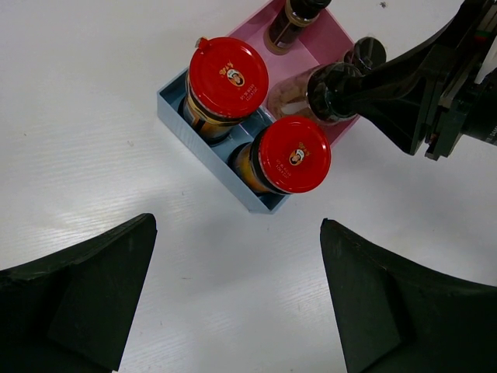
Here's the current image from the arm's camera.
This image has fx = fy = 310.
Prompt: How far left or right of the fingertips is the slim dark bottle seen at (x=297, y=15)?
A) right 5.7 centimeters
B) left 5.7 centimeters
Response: A

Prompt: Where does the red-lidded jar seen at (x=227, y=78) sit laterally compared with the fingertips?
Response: Left 1.2 centimeters

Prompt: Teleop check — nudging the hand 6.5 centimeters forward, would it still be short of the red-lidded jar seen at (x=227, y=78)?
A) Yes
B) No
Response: A

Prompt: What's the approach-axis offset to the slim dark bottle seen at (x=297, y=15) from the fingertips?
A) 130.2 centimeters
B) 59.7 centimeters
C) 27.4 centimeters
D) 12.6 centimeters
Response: C

